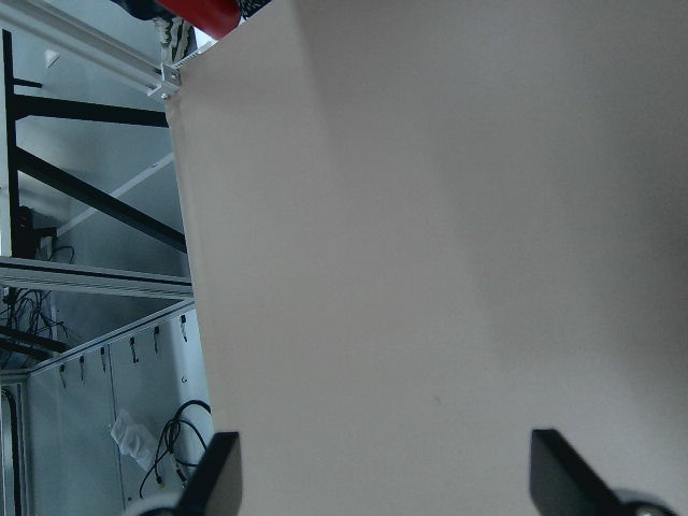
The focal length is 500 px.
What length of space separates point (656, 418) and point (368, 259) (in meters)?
0.248

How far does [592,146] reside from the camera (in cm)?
37.4

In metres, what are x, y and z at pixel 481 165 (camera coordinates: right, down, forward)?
(0.114, -0.080, 0.417)

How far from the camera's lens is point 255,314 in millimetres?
516

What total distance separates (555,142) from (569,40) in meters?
0.084

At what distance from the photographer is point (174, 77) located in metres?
0.589

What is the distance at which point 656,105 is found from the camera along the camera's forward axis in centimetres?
35.6

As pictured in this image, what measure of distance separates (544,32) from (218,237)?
14.76 inches

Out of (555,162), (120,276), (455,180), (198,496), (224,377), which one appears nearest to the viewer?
(198,496)

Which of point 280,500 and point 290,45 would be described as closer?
point 280,500

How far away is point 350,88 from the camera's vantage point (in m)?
0.493

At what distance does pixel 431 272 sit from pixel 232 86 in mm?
331

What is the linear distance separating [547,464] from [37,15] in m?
0.549

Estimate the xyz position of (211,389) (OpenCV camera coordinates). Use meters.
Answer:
(-0.141, 0.136, 0.528)

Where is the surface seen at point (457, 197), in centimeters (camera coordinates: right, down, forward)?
(9.5, -5.4, 42.3)

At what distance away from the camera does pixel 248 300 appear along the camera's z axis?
0.523 m

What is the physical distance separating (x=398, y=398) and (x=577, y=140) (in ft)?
0.818

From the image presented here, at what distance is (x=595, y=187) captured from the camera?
1.208 ft

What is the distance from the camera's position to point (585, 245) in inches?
14.38

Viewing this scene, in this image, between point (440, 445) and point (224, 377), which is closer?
point (440, 445)

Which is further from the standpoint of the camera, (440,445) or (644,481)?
(440,445)

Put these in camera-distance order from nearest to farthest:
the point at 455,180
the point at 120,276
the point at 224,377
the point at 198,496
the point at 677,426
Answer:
the point at 198,496, the point at 677,426, the point at 455,180, the point at 224,377, the point at 120,276

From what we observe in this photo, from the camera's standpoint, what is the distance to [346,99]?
494mm
